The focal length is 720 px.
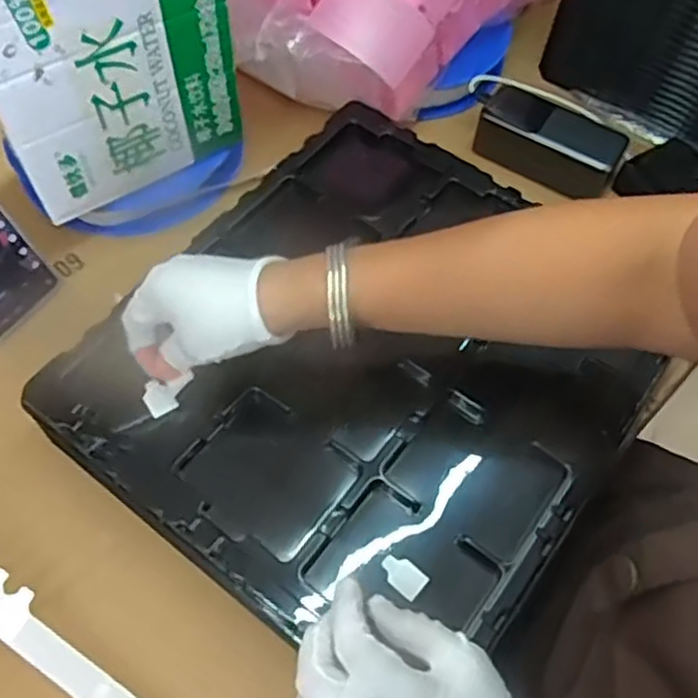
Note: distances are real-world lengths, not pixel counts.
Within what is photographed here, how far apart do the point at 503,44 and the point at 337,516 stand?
0.544 metres

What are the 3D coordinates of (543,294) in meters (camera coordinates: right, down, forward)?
(0.112, -0.031, 0.412)

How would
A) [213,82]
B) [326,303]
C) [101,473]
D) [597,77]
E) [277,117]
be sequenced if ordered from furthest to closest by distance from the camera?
1. [597,77]
2. [277,117]
3. [213,82]
4. [101,473]
5. [326,303]

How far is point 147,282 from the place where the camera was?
0.443m

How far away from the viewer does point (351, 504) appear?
0.457 meters

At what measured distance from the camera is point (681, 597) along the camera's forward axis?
0.310 meters

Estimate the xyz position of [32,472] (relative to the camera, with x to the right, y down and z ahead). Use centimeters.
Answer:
(-23.2, 9.0, 52.5)

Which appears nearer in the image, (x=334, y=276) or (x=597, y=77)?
(x=334, y=276)

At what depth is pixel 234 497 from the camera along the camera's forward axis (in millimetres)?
462

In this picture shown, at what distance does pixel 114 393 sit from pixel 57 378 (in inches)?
1.57

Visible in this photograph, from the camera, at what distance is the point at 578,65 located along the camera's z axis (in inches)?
34.94

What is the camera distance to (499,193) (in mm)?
590

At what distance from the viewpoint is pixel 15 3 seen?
1.443 ft

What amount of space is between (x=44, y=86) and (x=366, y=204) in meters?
0.253

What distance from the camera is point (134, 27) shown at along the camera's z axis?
0.500 metres

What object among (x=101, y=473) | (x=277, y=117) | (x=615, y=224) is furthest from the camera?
(x=277, y=117)

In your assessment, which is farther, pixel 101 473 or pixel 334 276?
pixel 101 473

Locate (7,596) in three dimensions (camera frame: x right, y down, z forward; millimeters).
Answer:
(-212, 154, 445)

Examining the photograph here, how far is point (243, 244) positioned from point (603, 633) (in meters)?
0.365

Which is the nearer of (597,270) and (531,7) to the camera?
(597,270)

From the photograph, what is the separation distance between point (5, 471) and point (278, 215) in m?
0.280

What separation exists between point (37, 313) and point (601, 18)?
69.0cm

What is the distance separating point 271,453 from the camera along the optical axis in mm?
481
